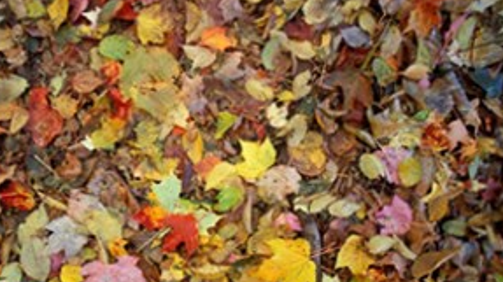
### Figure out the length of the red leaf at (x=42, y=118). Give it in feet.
0.3

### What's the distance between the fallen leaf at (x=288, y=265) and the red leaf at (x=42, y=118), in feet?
1.5

